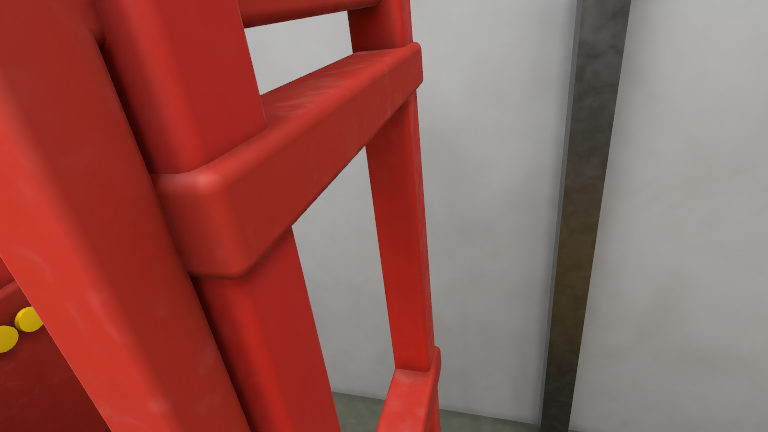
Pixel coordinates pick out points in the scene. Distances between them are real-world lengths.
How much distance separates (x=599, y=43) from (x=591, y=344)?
3.522 feet

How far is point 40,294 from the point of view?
0.175m

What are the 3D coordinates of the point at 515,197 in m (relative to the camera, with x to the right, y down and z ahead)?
(0.425, -0.060, 1.351)

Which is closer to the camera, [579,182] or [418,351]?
[418,351]

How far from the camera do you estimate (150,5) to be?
0.158 metres

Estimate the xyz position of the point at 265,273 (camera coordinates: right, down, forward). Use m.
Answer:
(-0.067, 0.033, 0.237)

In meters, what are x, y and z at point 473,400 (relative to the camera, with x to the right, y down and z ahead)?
(0.396, 0.817, 1.852)

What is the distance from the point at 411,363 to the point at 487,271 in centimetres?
80.2

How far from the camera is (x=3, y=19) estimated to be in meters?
0.129

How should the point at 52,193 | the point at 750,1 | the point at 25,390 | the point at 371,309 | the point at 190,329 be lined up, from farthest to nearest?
1. the point at 371,309
2. the point at 25,390
3. the point at 750,1
4. the point at 190,329
5. the point at 52,193

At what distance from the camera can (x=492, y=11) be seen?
44.05 inches

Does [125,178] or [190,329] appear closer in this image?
[125,178]

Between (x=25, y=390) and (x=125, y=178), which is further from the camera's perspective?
(x=25, y=390)

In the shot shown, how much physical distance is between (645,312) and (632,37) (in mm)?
898

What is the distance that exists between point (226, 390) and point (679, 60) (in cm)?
127.5

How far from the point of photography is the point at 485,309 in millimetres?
1596

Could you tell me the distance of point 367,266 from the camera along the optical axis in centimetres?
164.9

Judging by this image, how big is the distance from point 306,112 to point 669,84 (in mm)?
1177

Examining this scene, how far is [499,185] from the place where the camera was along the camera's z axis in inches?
52.98

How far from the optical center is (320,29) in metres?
1.261

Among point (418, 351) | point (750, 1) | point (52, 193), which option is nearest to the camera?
point (52, 193)

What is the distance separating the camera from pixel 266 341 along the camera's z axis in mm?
240

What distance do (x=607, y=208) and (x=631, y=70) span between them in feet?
1.338
